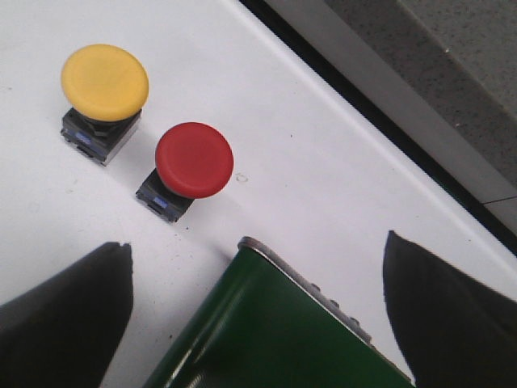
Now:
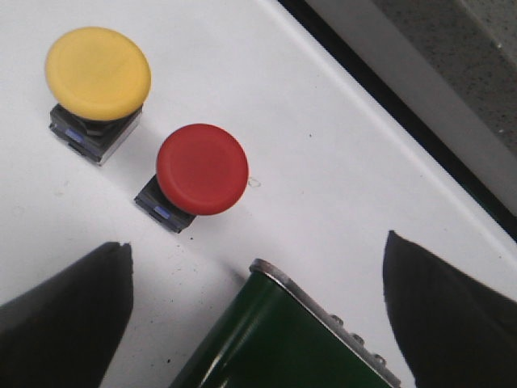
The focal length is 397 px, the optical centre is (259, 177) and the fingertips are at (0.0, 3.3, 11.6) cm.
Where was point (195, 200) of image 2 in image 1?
[188, 185]
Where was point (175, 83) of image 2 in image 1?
[169, 92]
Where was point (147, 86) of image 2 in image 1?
[146, 92]
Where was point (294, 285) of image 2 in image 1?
[276, 256]
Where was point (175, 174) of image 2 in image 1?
[171, 163]
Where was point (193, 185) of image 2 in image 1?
[187, 172]
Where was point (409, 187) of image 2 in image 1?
[383, 179]
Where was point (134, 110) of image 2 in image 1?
[135, 112]
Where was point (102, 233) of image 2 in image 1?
[108, 225]
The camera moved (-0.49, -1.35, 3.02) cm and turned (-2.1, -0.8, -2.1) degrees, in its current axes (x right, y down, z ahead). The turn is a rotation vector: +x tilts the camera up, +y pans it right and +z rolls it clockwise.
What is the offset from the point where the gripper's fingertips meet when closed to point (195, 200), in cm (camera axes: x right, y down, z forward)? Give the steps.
Same point in image 1: (188, 185)
Lens distortion: small
Without the rotation = (188, 185) rotated by (2.1, 0.8, 2.1) degrees = (194, 168)
Disparity in y = 168 - 200 = -32 px
Pixels from centre = 168 - 177 = -9 px
Depth = (focal length × move down - pixels from centre × move ahead) / disparity = (397 × (-1.35) - (-9) × 3.02) / (-32) = (-535.95 - (-27.18)) / (-32) = -508.77 / (-32) = 15.9 cm
Right of the camera = (x - centre x) × depth / focal length = (195 - 259) × 15.9 / 397 = -2.6 cm
Down from the camera = (y - centre y) × depth / focal length = (200 - 177) × 15.9 / 397 = 0.9 cm
From the fingertips = (right, down, depth) - fingertips = (-2.6, 0.9, 15.9) - (0.0, 3.3, 11.6) = (-2.6, -2.4, 4.3) cm
Is that point where the fingertips would close? no
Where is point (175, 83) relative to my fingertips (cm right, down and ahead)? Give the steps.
Same point in image 1: (169, 92)
Lens distortion: small
Without the rotation = (169, 92) rotated by (2.1, 0.8, 2.1) degrees = (178, 74)
Disparity in y = 74 - 83 = -9 px, too small to triangulate
Depth by eye ≈ 24.3 cm
Right of the camera = (x - centre x) × depth / focal length = (175 - 259) × 24.3 / 397 = -5.1 cm
Down from the camera = (y - centre y) × depth / focal length = (83 - 177) × 24.3 / 397 = -5.8 cm
From the fingertips = (right, down, depth) - fingertips = (-5.1, -5.8, 24.3) - (0.0, 3.3, 11.6) = (-5.1, -9.1, 12.7) cm
Is that point where the fingertips would close? no
